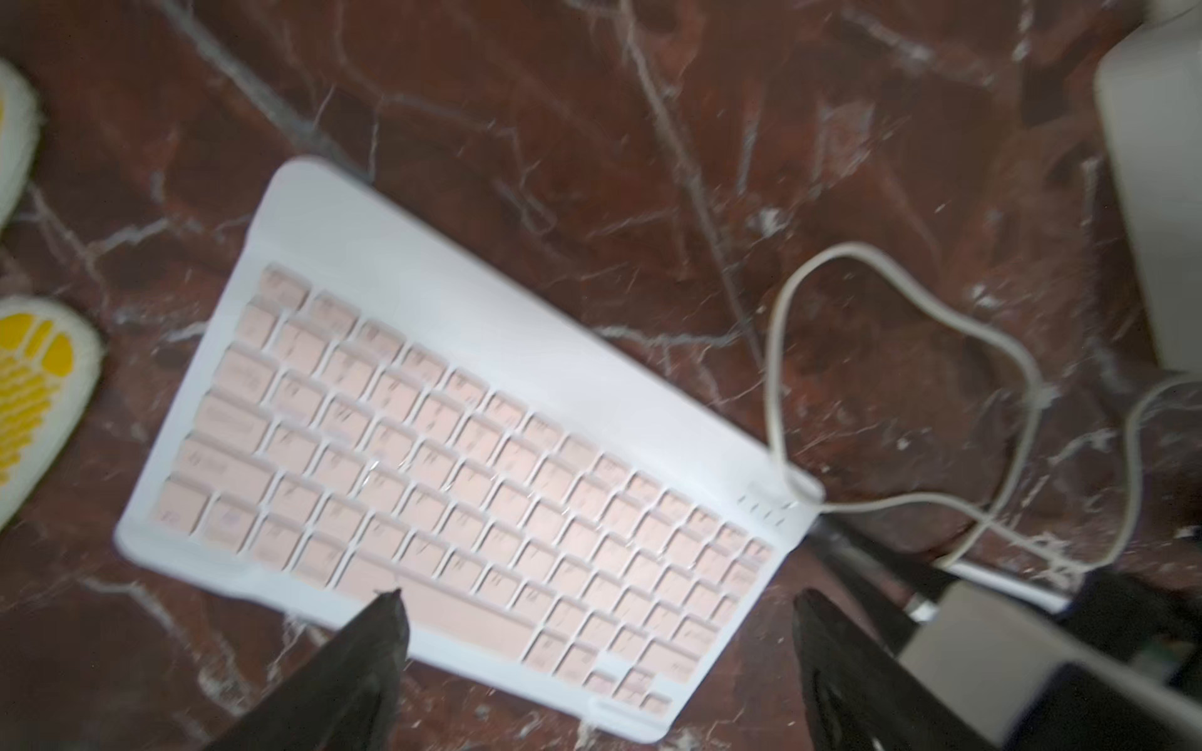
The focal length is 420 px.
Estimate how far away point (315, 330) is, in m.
0.15
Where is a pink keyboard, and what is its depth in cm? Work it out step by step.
Pixel: (360, 470)
Edge pixels: (209, 390), (710, 647)
Apparent size = sqrt((710 - 209)**2 + (647 - 390)**2) = 563 px
Physical size ~ 23.3 cm
Distance from the camera = focal length * physical size / apparent size = 420 * 23.3 / 563 = 17.4 cm
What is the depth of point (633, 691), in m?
0.21
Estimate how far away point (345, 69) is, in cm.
13.5
